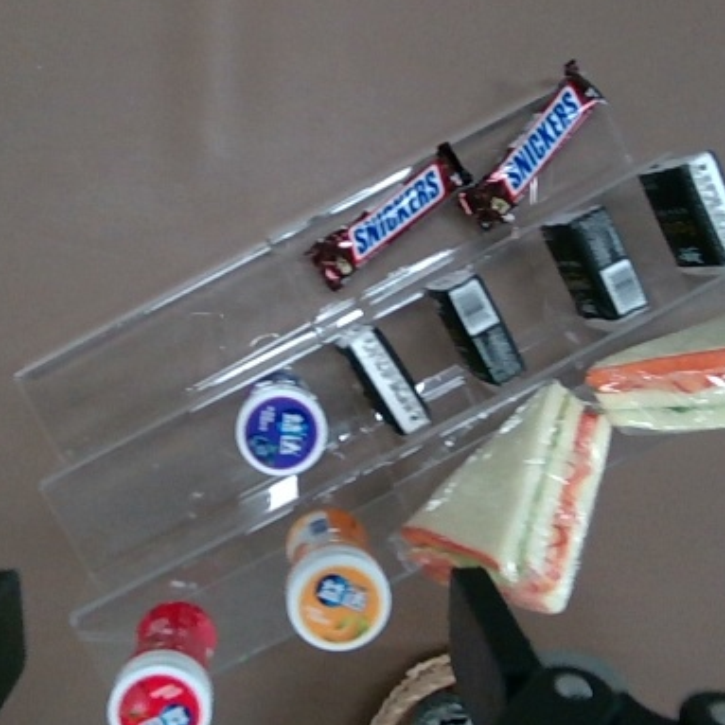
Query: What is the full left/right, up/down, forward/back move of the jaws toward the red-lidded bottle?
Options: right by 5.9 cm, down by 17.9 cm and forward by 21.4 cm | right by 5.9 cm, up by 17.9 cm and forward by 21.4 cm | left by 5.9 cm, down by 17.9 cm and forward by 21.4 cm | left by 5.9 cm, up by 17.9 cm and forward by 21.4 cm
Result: left by 5.9 cm, down by 17.9 cm and forward by 21.4 cm
